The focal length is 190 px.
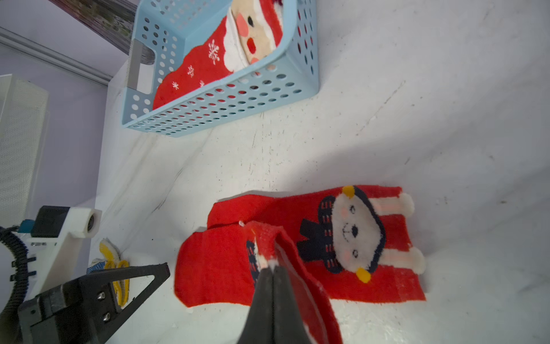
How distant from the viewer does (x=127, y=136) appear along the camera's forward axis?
50.1 centimetres

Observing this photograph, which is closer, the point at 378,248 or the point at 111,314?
the point at 378,248

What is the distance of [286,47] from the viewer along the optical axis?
0.13 m

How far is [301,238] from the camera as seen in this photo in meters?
0.18

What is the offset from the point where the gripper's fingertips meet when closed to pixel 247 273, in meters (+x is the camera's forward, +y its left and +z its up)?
(0.122, 0.028, -0.059)

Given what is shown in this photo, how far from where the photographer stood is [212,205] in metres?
0.28

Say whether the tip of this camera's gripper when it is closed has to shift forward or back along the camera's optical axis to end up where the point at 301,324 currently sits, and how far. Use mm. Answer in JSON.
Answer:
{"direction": "back", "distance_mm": 33}

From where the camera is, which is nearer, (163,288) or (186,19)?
(163,288)

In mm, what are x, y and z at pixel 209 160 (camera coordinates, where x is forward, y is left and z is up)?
(295, 94, 11)

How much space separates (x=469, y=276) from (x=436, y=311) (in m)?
0.03

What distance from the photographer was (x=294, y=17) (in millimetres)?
131

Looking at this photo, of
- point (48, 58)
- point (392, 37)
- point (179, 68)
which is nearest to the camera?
point (392, 37)

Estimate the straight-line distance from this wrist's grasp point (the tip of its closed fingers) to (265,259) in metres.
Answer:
0.009

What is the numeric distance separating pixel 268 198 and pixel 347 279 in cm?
10.2

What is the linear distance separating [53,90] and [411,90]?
0.88 metres

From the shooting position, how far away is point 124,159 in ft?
1.61

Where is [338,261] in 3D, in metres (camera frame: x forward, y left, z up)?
(0.158, -0.055, -0.071)

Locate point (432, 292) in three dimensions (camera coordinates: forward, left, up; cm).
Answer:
(13.4, -11.2, -8.1)

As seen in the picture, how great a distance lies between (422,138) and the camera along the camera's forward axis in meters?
0.15

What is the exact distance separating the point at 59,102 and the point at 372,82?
83.4cm

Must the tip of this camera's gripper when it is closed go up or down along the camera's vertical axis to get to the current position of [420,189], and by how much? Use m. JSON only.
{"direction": "up", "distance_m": 0.036}

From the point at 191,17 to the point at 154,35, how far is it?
7.2 centimetres

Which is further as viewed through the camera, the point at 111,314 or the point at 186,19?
the point at 186,19

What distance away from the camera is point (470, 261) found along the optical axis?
0.413ft

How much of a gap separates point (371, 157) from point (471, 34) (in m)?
0.11

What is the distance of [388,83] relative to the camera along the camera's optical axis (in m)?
0.17

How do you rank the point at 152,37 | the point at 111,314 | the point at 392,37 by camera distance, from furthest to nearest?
the point at 152,37
the point at 111,314
the point at 392,37
